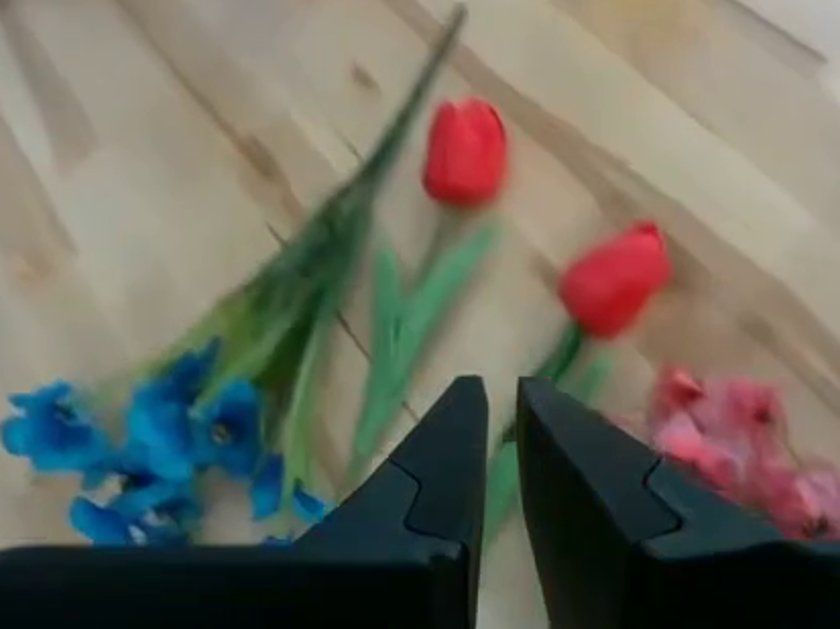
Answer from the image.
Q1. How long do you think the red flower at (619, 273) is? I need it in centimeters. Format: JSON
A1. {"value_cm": 4.3}

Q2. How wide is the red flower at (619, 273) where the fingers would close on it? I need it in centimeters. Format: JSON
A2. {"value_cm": 2.7}

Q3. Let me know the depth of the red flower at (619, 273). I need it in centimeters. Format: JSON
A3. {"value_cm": 23.9}

